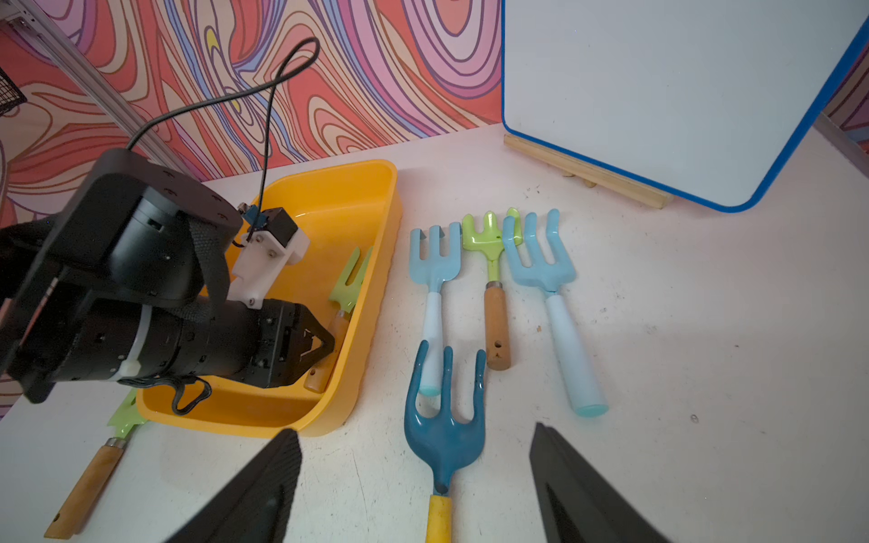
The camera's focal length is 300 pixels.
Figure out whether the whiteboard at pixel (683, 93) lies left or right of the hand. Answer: Pretty sure it's right.
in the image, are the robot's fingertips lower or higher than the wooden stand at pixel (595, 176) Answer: In the image, the robot's fingertips appear lower than the wooden stand at pixel (595, 176).
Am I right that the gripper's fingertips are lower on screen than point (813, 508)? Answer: No.
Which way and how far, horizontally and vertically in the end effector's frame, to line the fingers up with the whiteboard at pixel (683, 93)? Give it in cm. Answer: Shift 22.3 centimeters to the right and 9.8 centimeters up.
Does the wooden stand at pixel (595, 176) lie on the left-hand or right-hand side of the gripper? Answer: The answer is right.
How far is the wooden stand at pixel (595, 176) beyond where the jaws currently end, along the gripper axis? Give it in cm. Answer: I'd say 30.2 centimeters.
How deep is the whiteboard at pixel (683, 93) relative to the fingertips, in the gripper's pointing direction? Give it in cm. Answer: Approx. 23.4 centimeters.
